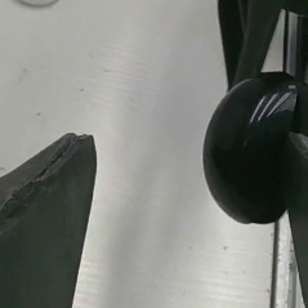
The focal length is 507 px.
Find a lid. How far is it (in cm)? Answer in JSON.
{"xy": [250, 149], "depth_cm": 14.5}
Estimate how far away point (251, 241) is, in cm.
41.6
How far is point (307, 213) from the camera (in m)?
0.113
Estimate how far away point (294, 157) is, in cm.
12.9
